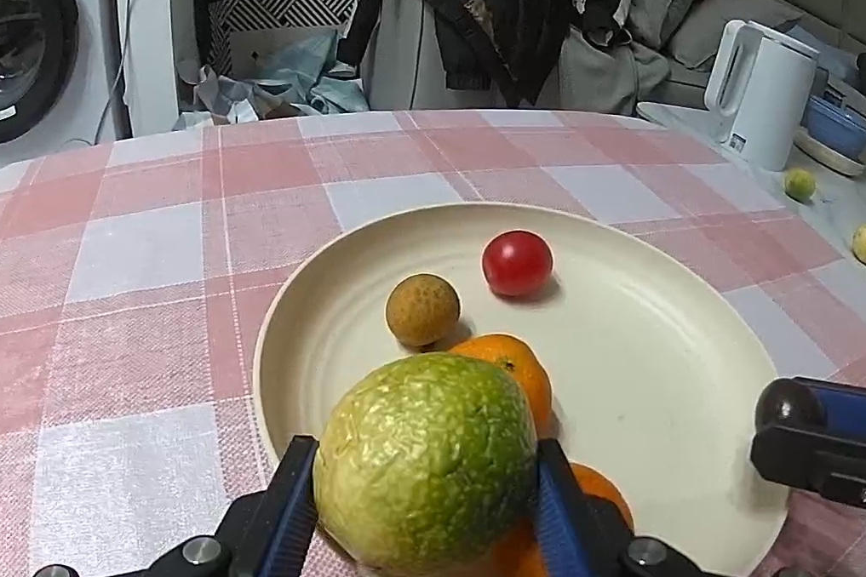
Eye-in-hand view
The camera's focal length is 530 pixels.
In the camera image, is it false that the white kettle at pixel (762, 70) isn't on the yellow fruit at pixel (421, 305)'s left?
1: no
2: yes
1

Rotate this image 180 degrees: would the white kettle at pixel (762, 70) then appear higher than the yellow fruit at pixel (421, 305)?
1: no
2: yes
1

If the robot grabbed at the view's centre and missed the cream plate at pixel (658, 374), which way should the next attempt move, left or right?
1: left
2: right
2

